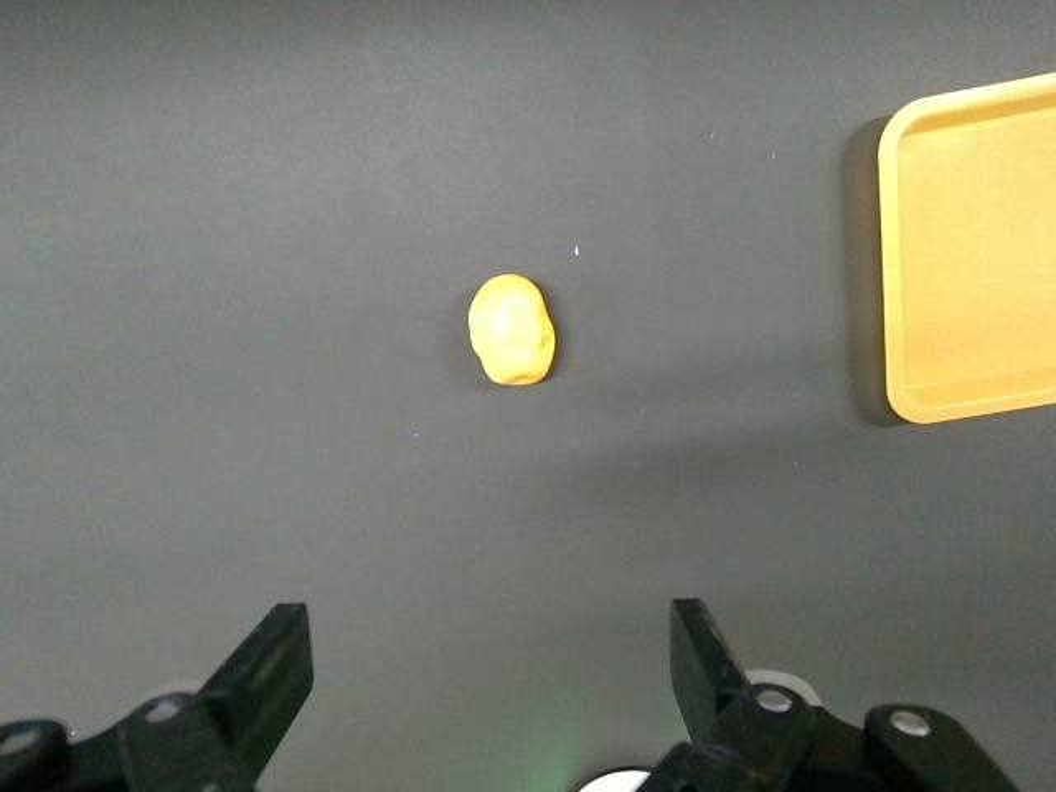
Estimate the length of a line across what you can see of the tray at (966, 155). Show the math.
Physical size ≈ 26.1 cm
Edges: (966, 91), (966, 416)
Size in the image = 416 - 91 = 325 px
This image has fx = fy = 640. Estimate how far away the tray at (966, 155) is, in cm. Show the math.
Distance from the camera = focal length · physical size / size in the image = 640 · 26.1 / 325 = 51.4 cm
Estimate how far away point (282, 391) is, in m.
0.580
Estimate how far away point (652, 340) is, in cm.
56.2
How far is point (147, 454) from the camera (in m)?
0.597
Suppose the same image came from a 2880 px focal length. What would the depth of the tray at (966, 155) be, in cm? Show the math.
Distance from the camera = focal length · physical size / size in the image = 2880 · 26.1 / 325 = 231.3 cm
